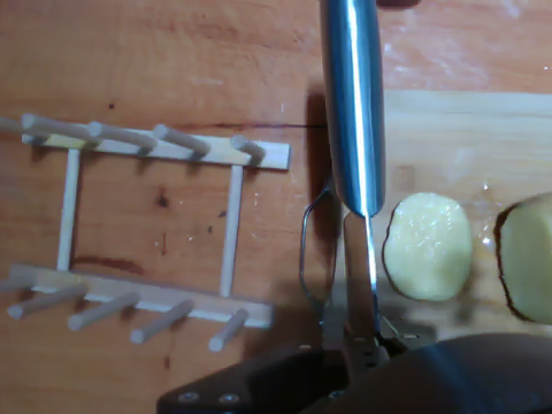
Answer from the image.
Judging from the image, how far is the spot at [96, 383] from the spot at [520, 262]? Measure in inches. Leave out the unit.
13.1

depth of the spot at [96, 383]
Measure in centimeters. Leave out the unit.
42.5

